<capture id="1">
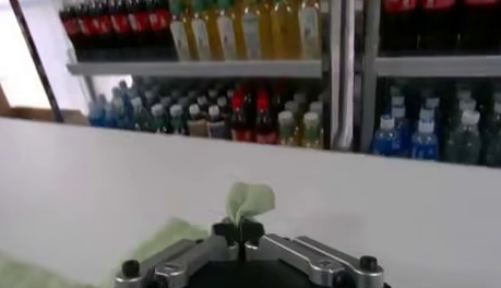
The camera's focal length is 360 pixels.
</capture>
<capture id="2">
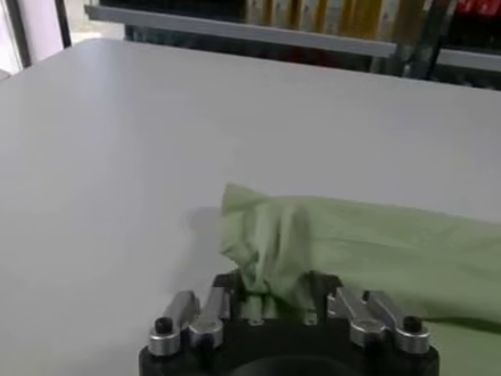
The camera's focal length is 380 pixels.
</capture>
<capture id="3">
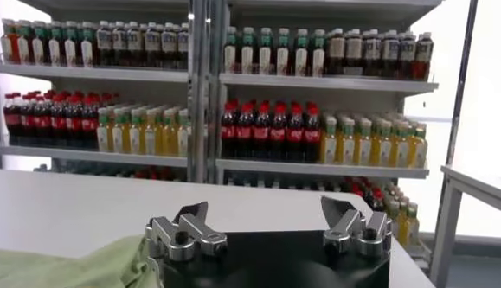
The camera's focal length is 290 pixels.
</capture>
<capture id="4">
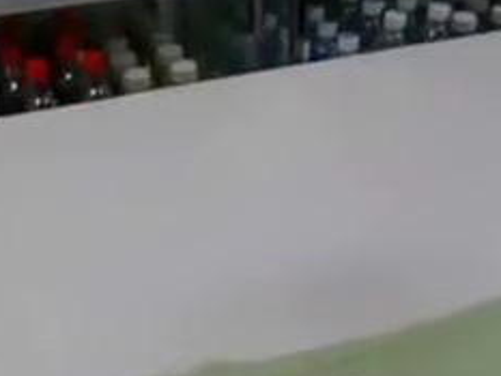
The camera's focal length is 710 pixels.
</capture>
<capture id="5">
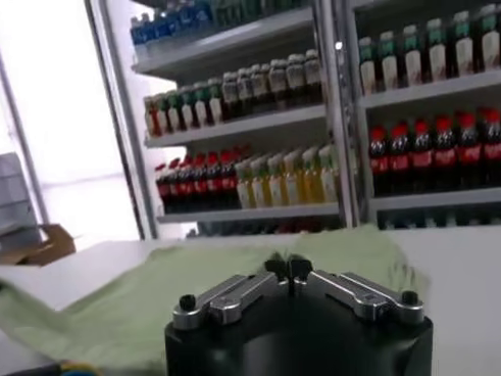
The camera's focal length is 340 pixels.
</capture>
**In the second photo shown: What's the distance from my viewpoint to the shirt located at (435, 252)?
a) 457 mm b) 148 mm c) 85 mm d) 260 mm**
d

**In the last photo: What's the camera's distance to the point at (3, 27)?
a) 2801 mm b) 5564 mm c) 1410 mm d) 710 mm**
a

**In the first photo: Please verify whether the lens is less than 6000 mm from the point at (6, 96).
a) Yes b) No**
a

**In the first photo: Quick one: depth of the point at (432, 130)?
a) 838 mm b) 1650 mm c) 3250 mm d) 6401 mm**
a

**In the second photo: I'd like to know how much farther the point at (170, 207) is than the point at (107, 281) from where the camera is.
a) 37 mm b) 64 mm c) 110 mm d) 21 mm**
b

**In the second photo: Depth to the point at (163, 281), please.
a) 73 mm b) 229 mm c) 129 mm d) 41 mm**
b

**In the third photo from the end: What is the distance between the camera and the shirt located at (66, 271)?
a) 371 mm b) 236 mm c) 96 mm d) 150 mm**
a

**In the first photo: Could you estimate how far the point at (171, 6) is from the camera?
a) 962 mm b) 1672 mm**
a

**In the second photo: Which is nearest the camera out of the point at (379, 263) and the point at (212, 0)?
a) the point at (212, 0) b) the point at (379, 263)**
b

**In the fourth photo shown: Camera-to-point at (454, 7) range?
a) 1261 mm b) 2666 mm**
a

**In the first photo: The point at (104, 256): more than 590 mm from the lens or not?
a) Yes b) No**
b

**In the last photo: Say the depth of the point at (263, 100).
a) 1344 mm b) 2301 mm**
a

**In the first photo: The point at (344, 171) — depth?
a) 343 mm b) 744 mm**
a

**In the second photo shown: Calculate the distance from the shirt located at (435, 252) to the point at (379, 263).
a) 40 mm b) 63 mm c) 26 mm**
a

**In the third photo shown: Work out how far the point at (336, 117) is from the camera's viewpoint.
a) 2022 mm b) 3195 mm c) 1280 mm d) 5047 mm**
c

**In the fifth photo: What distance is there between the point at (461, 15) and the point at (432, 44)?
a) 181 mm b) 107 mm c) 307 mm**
b

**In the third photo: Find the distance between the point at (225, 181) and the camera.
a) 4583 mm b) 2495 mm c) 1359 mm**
c

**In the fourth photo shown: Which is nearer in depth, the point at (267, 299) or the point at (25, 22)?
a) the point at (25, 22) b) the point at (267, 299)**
b

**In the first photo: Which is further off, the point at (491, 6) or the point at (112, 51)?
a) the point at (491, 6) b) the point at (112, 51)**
b

